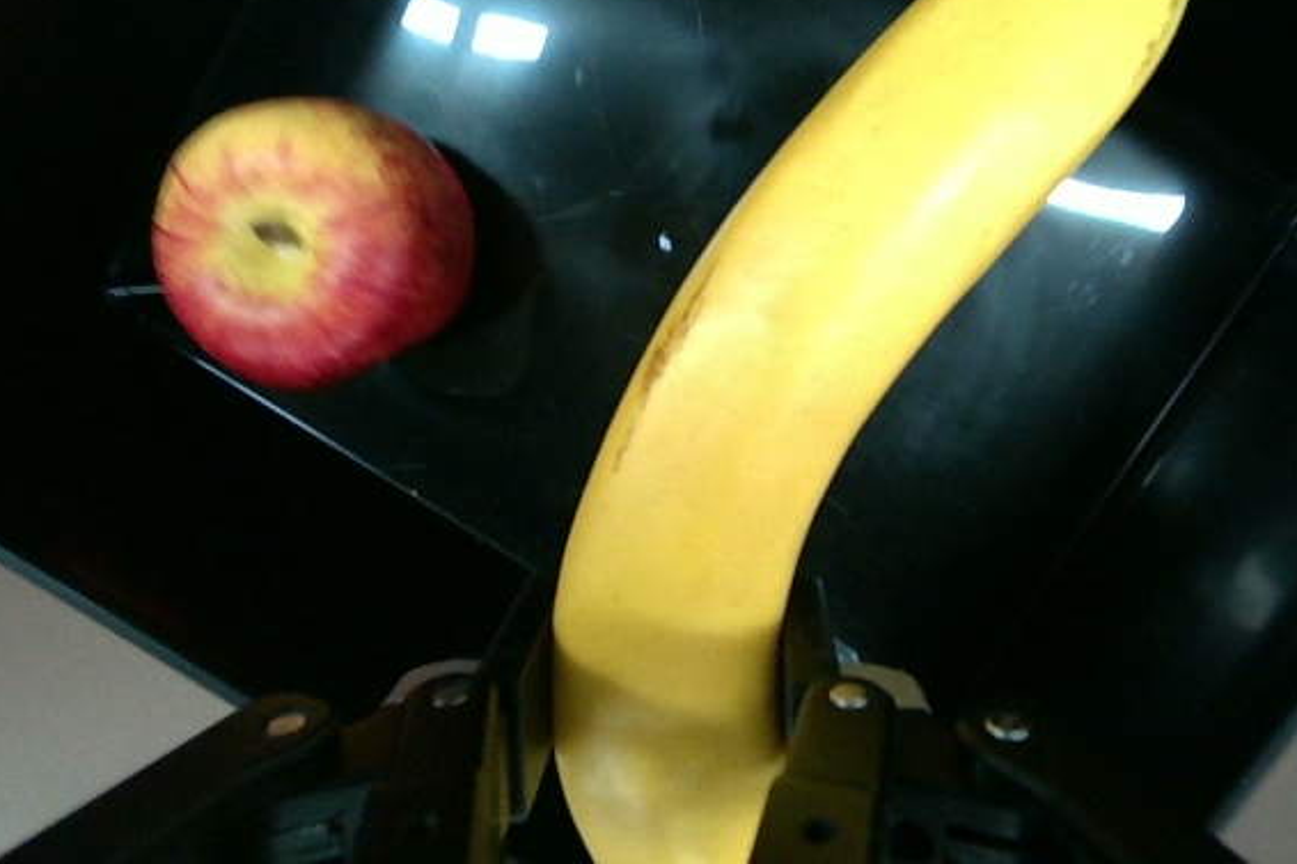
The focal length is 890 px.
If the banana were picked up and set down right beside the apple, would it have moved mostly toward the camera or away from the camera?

away from the camera

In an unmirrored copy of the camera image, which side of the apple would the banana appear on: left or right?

right

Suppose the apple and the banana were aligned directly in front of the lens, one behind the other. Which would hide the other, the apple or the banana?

the banana

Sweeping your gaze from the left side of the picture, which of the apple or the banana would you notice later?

the banana

